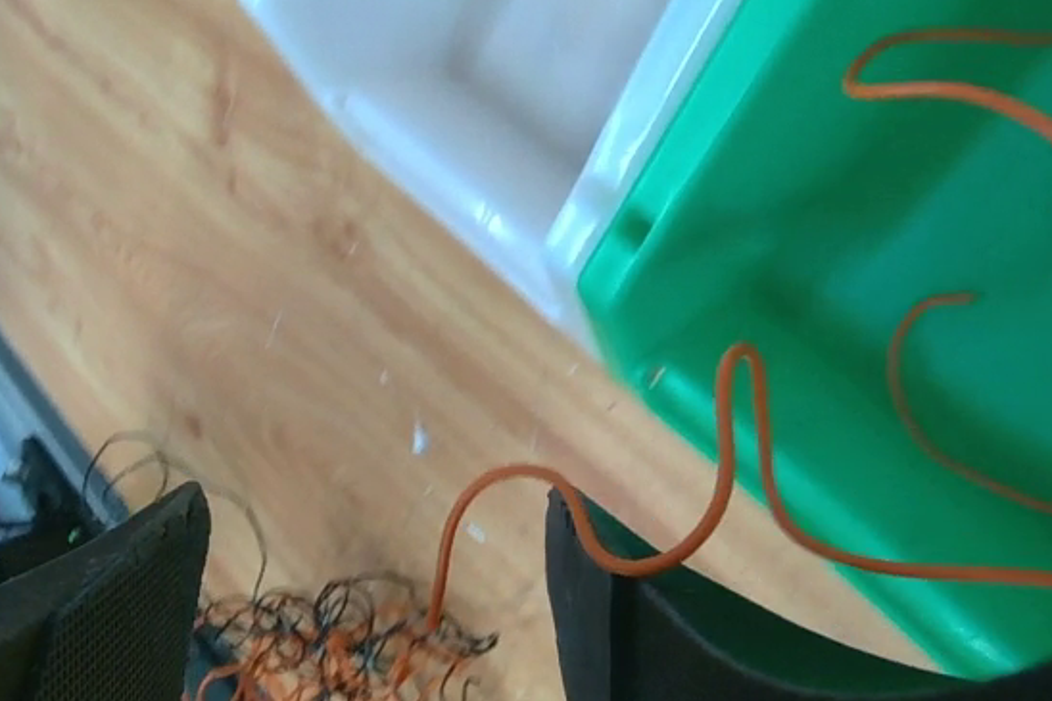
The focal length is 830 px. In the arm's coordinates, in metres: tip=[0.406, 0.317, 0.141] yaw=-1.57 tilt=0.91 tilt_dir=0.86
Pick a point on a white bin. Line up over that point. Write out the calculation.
White bin: at (496, 56)
Where the gripper would land: (692, 365)
Offset right in the picture ~ -0.071 m
Offset up in the picture ~ 0.083 m
Picture right, in the arm's axes = (cos(yaw), sin(yaw)) = (cos(-1.57), sin(-1.57)) = (0.001, -1.000)
Picture up, in the arm's axes = (-sin(yaw), cos(yaw)) = (1.000, 0.001)
Move = offset right * picture right + offset up * picture up = -0.071 * (0.001, -1.000) + 0.083 * (1.000, 0.001) = (0.083, 0.071) m
Target = tip + move = (0.406, 0.317) + (0.083, 0.071) = (0.489, 0.388) m
Length of the move = sqrt(0.083**2 + 0.071**2) = 0.109 m
Lined up before moving (within 0.02 m)? 0.109 >= 0.02, so no
